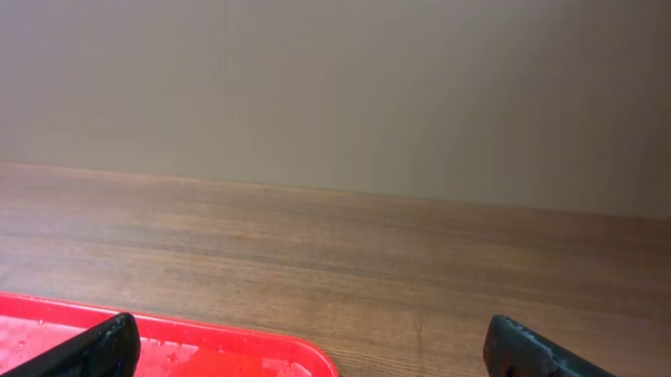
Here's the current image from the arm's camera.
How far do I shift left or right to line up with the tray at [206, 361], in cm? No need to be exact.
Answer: left: 9 centimeters
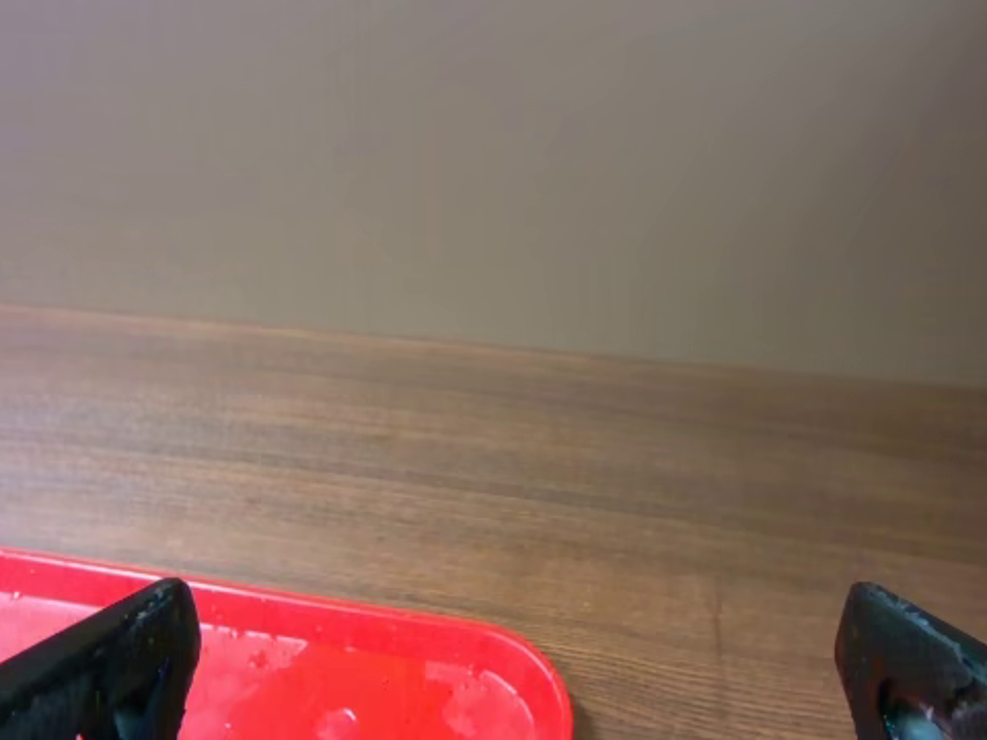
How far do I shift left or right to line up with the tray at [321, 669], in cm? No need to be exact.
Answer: left: 9 centimeters
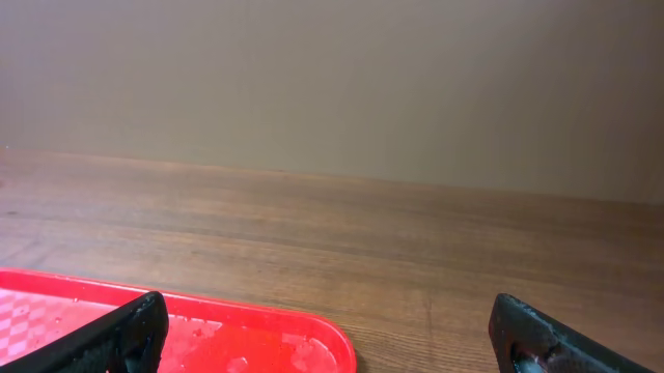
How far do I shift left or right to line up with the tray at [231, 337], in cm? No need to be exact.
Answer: left: 9 centimeters
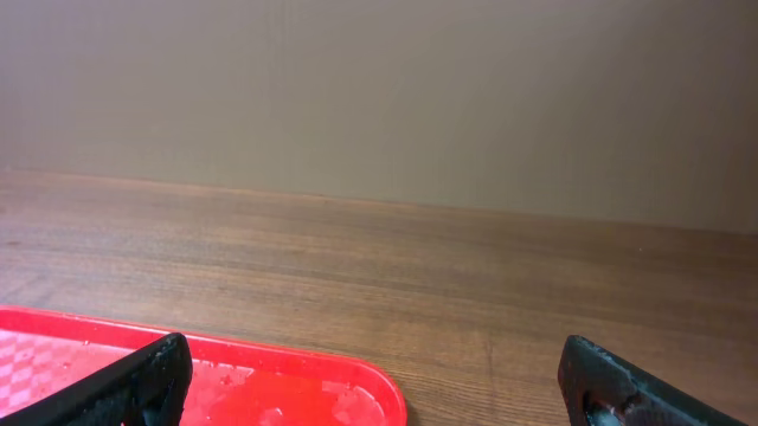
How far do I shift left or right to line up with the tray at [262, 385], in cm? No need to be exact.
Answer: left: 9 centimeters
